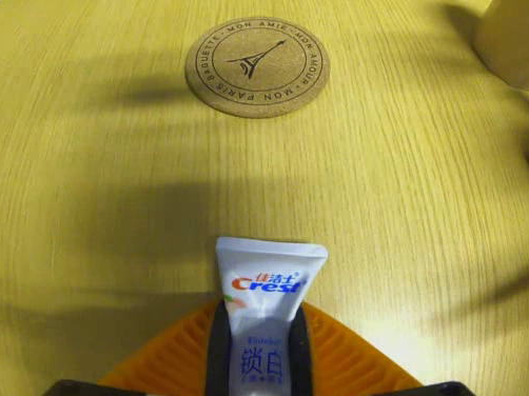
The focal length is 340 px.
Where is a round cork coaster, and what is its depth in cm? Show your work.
Pixel: (258, 63)
Endpoints: (185, 67), (329, 67)
Span in pixels = 329 - 185 = 144 px
Actual span ~ 8.5 cm
Depth = focal length * actual span / span in pixels = 340 * 8.5 / 144 = 20.1 cm
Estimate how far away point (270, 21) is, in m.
0.209
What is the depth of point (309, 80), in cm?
18.6
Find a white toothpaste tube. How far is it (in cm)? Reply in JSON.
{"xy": [268, 269], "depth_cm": 12.9}
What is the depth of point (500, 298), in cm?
13.1
